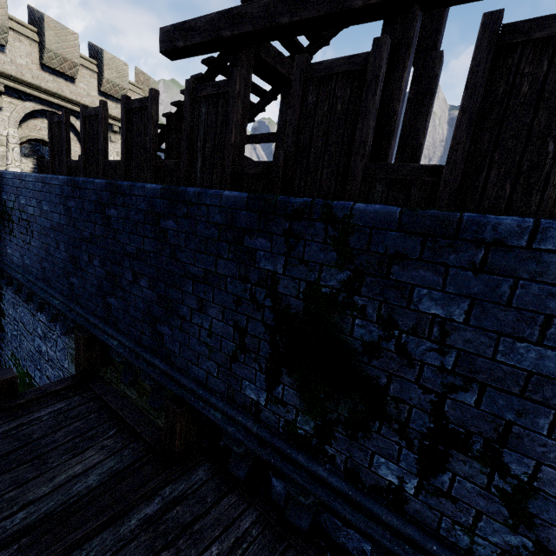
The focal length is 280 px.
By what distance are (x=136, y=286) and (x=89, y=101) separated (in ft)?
49.7

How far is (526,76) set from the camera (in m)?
2.31

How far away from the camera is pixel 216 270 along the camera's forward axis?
3.24 metres

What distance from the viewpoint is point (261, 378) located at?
303 cm

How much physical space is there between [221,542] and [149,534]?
2.71 ft

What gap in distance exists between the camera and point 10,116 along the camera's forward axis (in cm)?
1179

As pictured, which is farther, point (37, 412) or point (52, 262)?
point (52, 262)

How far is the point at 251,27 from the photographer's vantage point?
3.95 meters

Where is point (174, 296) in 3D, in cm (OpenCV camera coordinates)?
(-140, 25, 376)

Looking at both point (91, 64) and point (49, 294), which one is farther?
point (91, 64)

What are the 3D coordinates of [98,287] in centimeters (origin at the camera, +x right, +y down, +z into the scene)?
(-322, 18, 499)

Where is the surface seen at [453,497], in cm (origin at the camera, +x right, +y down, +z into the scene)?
(132, 164, 208)

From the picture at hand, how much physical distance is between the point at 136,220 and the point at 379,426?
3976 mm

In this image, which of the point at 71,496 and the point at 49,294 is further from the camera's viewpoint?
the point at 49,294

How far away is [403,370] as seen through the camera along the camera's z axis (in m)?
2.18

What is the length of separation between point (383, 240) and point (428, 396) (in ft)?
4.04

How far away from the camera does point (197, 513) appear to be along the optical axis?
11.5ft

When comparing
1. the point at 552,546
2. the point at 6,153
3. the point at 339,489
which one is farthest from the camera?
the point at 6,153

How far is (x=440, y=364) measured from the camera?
2.03 m

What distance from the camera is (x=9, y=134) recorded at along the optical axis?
38.8 feet

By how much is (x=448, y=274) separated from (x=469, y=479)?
1498 mm

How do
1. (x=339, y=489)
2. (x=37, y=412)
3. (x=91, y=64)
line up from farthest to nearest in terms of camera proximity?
(x=91, y=64), (x=37, y=412), (x=339, y=489)

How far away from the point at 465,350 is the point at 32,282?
9.68m
